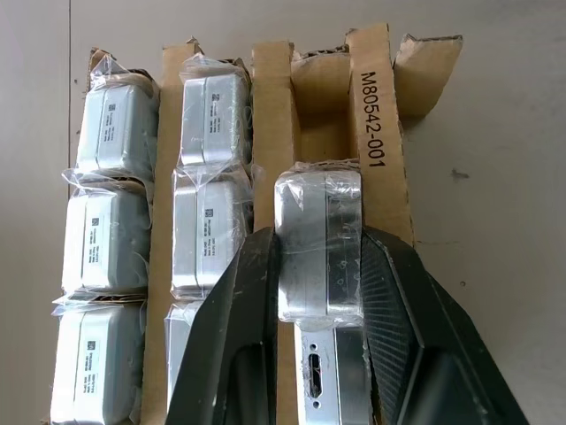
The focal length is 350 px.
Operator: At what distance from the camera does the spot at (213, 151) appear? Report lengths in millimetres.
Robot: 134mm
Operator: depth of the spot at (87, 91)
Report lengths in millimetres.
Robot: 154mm
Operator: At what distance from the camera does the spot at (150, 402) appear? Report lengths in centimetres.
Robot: 12.8cm
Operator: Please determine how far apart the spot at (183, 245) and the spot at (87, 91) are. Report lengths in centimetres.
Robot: 8.8cm
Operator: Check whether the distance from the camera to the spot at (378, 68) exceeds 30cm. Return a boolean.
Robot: false
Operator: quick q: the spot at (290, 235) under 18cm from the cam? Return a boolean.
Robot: true
